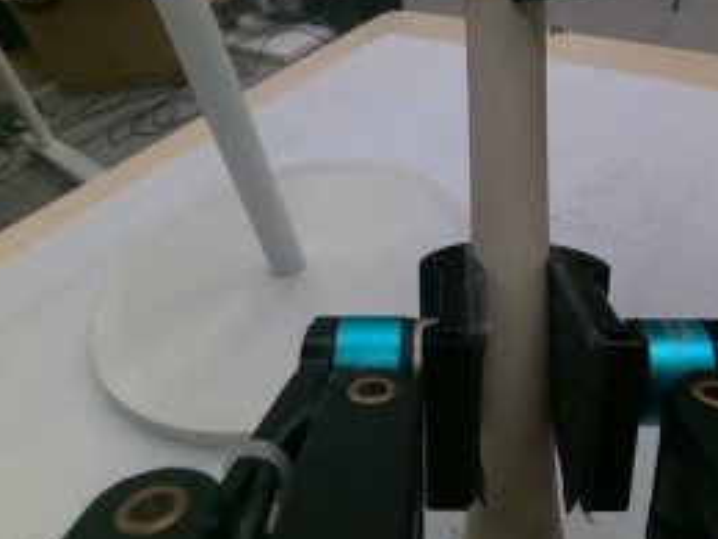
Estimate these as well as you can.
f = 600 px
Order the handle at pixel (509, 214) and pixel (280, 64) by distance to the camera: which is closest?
The handle at pixel (509, 214)
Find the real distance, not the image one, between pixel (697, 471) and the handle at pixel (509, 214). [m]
0.042m
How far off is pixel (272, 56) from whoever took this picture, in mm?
2370mm
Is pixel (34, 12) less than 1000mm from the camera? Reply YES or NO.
NO
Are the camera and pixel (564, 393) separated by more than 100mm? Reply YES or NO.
NO
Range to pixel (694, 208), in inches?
12.6in
